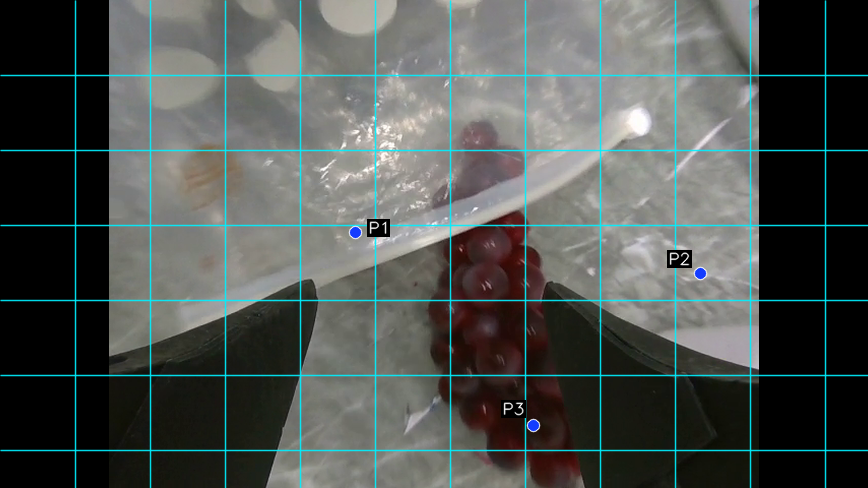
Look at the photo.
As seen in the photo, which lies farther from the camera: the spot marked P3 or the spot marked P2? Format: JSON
{"value": "spot marked P2"}
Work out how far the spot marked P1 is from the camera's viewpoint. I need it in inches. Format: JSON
{"value_in": 8.6}
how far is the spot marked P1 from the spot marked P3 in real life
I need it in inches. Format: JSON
{"value_in": 5.1}
